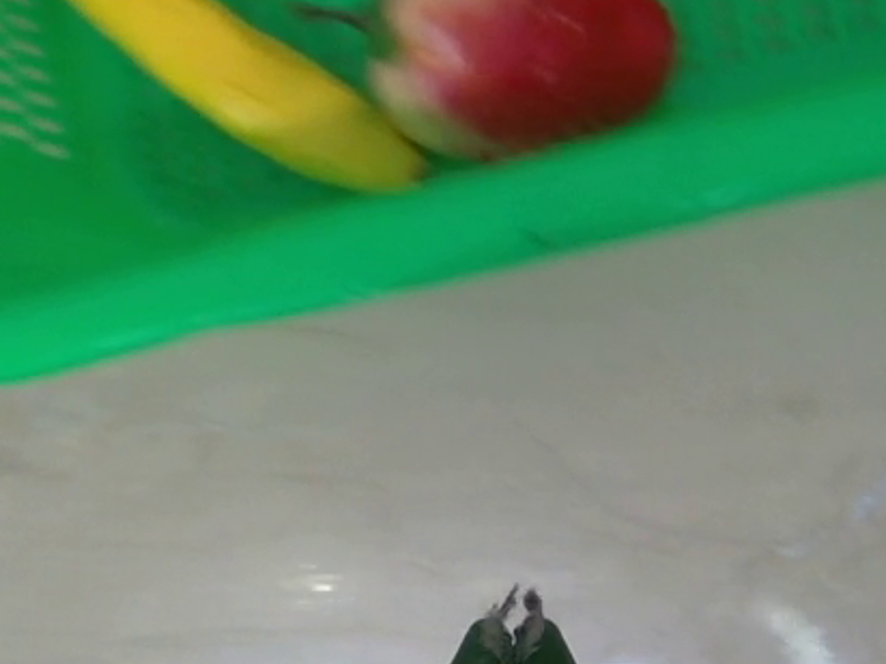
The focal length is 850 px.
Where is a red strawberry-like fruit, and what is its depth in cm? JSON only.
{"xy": [521, 31], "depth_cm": 18.6}
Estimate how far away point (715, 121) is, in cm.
14.0
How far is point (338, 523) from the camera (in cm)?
25.3
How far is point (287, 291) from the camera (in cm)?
15.1
